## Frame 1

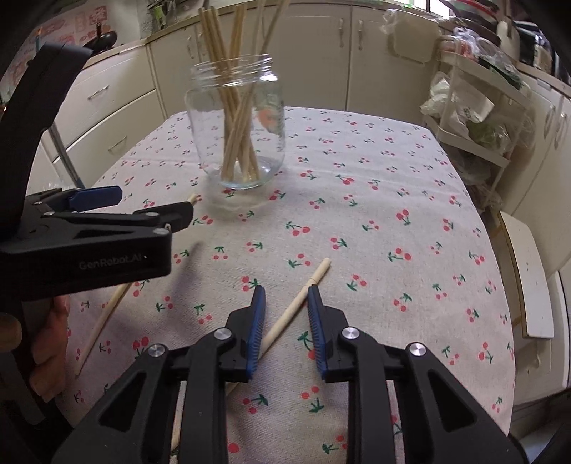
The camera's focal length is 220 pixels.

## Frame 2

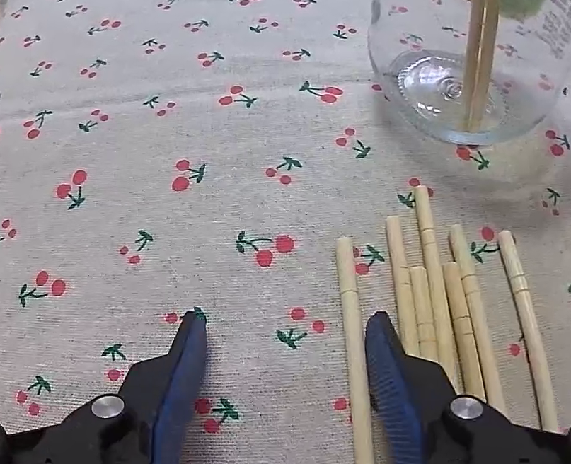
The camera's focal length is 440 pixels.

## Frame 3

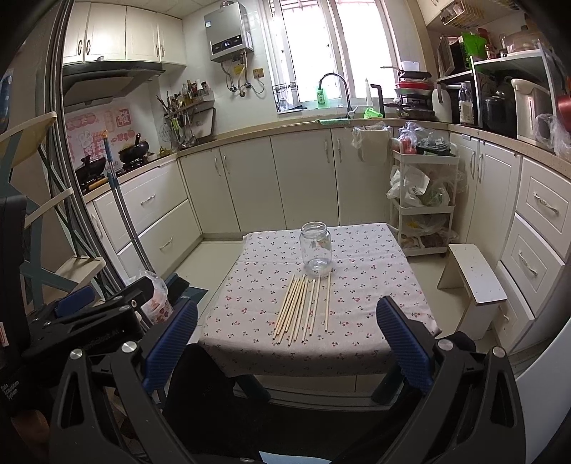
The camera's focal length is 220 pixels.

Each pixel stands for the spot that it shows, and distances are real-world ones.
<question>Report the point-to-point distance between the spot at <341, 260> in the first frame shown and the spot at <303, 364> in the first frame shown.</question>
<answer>approx. 7.4 centimetres</answer>
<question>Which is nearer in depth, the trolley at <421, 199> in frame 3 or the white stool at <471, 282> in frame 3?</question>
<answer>the white stool</answer>
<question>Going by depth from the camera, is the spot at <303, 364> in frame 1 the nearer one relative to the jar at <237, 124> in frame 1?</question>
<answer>yes</answer>
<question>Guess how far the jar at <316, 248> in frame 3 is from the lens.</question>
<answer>approx. 56.4 centimetres</answer>
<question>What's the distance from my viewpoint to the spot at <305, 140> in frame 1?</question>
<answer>approx. 25.9 centimetres</answer>
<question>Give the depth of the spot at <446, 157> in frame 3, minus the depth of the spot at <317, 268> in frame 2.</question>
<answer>69.2 centimetres</answer>
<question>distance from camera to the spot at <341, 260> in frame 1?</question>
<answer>approx. 14.8 centimetres</answer>
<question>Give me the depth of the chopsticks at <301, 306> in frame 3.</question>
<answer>approx. 48.9 centimetres</answer>
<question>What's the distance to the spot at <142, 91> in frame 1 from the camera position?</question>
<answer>approx. 86.7 centimetres</answer>
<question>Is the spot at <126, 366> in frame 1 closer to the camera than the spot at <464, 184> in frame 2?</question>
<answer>yes</answer>
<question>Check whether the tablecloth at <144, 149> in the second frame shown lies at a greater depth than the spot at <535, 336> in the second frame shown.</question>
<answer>yes</answer>
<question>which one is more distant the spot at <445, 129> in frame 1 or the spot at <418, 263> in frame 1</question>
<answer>the spot at <445, 129> in frame 1</answer>
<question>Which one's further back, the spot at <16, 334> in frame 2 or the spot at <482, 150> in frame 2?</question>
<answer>the spot at <482, 150> in frame 2</answer>
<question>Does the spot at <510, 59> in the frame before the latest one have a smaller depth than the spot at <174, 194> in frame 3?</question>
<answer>yes</answer>
